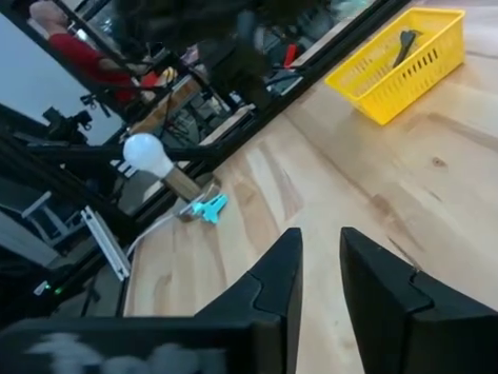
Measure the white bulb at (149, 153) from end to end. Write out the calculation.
True size ≈ 7.7 cm
Edges: (126, 142), (173, 165)
Size in the image = sqrt((173 - 126)^2 + (165 - 142)^2) = 52 px
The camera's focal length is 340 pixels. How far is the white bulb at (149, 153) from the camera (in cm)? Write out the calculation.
Distance from the camera = focal length * true size / size in the image = 340 * 7.7 / 52 = 50.3 cm
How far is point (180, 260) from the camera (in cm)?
50.3
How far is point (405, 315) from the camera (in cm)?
6.1
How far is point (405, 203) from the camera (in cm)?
31.9
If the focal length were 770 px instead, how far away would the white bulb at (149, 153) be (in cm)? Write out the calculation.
Distance from the camera = focal length * true size / size in the image = 770 * 7.7 / 52 = 114.0 cm
